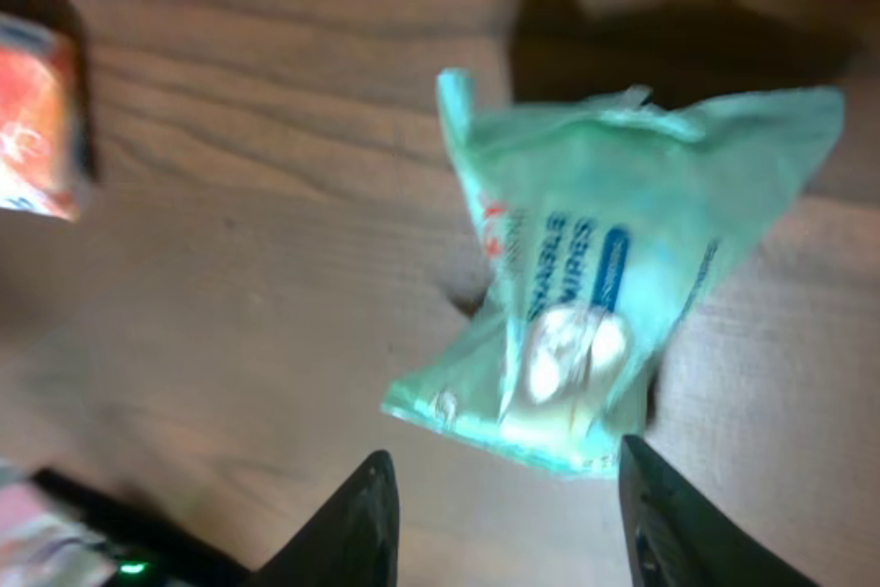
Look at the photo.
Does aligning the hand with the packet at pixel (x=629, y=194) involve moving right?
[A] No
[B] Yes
[B]
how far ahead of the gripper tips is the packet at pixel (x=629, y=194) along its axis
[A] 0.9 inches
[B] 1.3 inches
[B]
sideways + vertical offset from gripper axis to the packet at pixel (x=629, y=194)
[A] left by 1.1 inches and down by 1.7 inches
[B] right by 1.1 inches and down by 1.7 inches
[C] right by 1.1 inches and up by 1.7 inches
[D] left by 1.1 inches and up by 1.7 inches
[C]
